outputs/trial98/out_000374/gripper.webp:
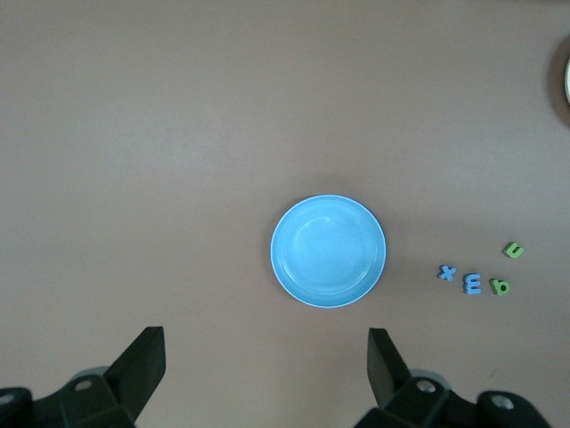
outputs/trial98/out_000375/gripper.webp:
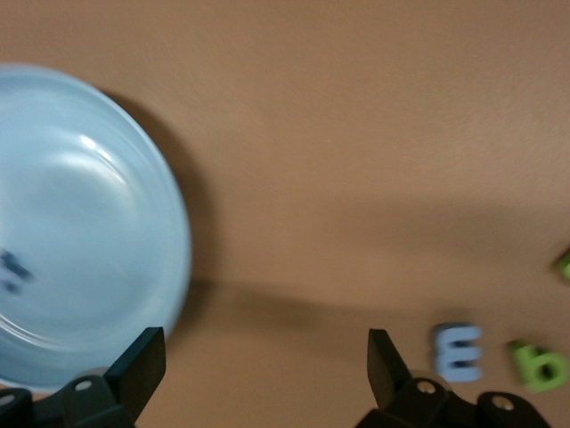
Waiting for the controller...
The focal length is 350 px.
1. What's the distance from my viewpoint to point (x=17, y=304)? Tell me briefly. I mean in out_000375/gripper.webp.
The camera is 0.235 m from point (x=17, y=304).
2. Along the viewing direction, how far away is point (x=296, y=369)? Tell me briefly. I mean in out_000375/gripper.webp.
About 0.232 m from the camera.
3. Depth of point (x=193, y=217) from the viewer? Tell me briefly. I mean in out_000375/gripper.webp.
Depth: 0.223 m.
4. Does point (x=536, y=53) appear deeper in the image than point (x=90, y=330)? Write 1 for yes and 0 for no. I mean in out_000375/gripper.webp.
0
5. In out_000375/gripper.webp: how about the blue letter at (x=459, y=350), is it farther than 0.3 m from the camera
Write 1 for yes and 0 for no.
0
